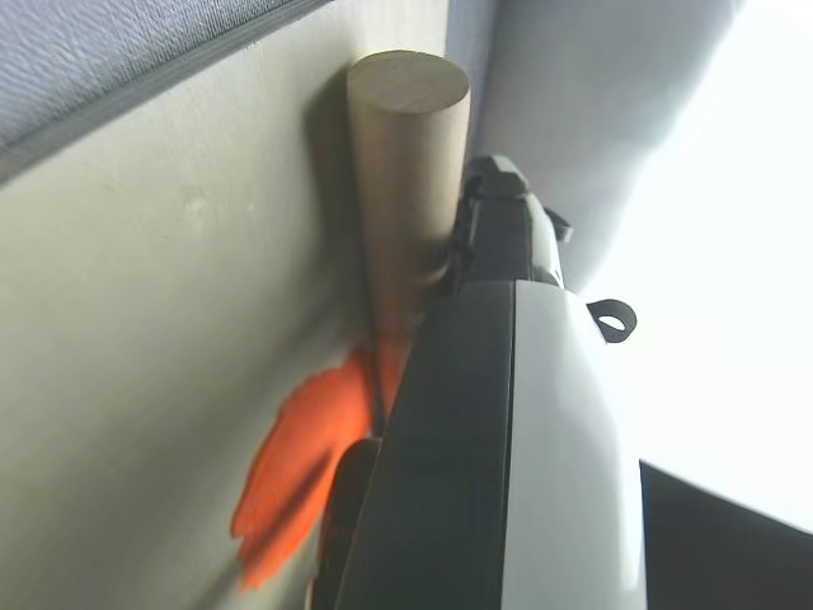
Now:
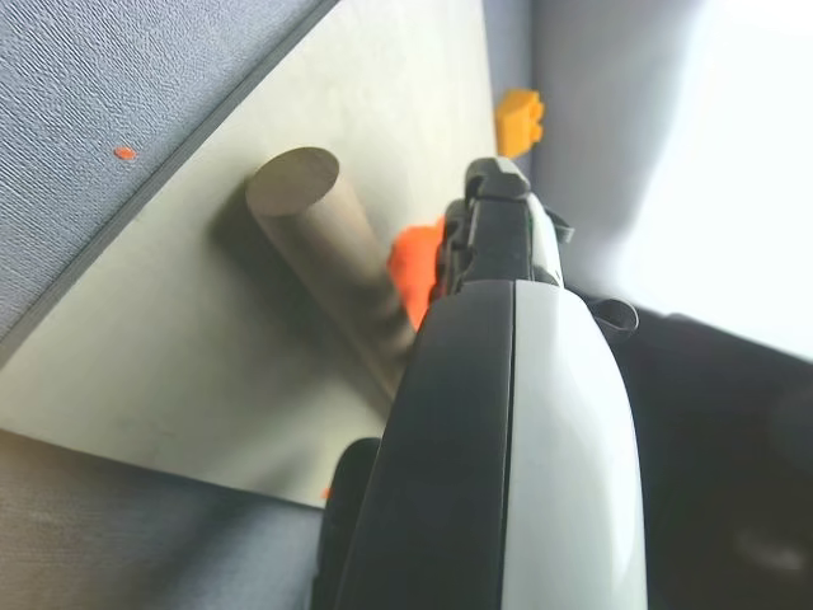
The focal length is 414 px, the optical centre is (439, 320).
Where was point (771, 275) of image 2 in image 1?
[667, 402]
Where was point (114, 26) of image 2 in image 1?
out of view
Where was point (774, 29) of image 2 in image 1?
[713, 190]
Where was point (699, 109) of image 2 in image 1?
[630, 247]
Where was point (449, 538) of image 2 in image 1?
on the gripper
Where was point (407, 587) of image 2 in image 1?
on the gripper
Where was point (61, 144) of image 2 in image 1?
out of view
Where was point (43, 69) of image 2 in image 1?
out of view
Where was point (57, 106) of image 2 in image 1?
out of view
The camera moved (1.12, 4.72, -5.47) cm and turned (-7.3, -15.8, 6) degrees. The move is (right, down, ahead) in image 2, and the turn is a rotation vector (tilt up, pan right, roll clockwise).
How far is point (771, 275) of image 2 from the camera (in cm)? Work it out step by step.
In image 1: (667, 402)
Lens distortion: too large to triangulate
Estimated depth ≈ 37.2 cm
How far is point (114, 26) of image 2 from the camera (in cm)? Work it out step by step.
In image 1: out of view, so can't triangulate
Estimated depth ≈ 7.8 cm
